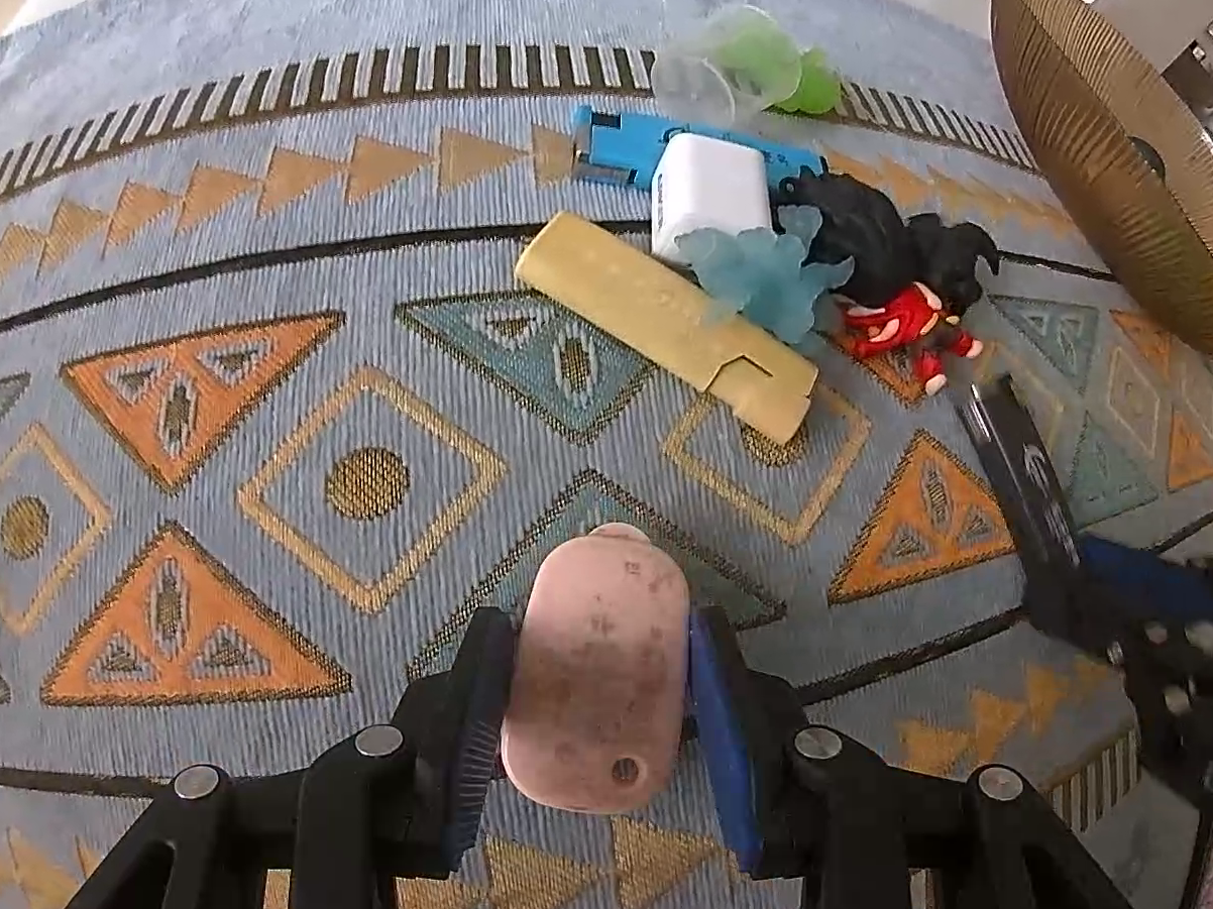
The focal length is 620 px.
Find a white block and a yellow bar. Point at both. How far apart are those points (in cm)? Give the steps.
White block: at (710, 181), depth ≈ 13.7 cm
Yellow bar: at (576, 263), depth ≈ 14.0 cm
Offset across the image ≈ 3.9 cm
Depth offset = 14.0 − 13.7 = 0.3 cm
Straight-line distance = √(offset across the image² + depth offset²) = √(3.9² + 0.3²) = 3.9 cm
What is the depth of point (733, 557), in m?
0.138
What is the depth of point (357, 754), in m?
0.071
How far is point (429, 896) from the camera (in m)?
0.104
